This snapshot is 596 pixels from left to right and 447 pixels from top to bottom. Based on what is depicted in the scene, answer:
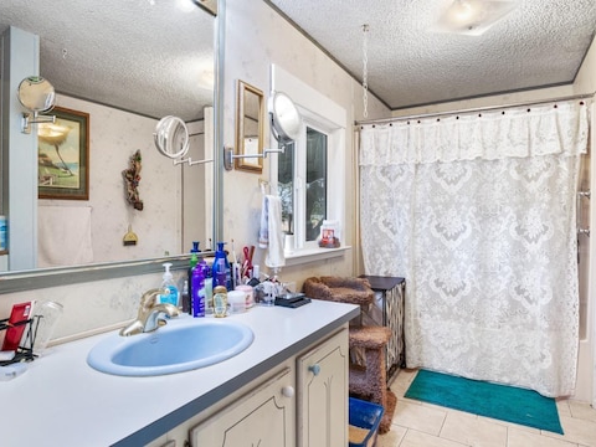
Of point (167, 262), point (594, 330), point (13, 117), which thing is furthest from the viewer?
point (594, 330)

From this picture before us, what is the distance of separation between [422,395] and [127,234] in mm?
2208

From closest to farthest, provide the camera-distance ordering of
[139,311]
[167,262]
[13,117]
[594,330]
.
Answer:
[13,117], [139,311], [167,262], [594,330]

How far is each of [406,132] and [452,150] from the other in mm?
352

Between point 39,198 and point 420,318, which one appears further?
point 420,318

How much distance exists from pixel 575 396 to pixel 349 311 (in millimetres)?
1984

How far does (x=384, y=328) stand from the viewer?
2.42m

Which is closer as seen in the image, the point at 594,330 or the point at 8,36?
the point at 8,36

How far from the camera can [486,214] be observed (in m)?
2.73

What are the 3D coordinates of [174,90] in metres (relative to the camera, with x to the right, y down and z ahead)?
(-0.50, -0.54, 1.50)

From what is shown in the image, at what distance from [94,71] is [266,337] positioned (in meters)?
1.03

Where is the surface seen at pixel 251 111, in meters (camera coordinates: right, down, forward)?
(-0.24, -0.56, 1.89)

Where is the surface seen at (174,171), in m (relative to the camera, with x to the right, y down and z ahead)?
(-0.49, -0.20, 1.48)

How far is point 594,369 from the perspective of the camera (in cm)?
247

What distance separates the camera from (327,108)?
261cm

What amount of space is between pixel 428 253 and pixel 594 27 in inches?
67.7

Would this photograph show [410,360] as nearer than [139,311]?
No

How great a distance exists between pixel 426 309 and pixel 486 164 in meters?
1.11

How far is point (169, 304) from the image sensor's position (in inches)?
45.7

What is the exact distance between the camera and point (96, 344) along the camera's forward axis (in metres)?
1.07

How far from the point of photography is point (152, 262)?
4.48 ft

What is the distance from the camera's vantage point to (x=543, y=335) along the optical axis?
2608 mm

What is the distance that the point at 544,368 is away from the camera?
2615mm
